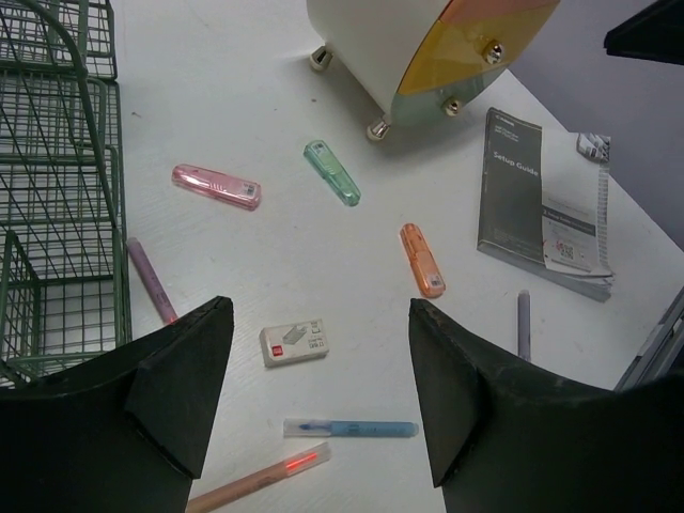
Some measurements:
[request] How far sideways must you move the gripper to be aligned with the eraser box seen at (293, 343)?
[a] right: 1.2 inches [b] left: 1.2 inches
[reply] [b] left: 1.2 inches
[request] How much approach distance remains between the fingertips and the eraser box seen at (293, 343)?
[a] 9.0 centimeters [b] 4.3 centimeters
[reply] [a] 9.0 centimeters
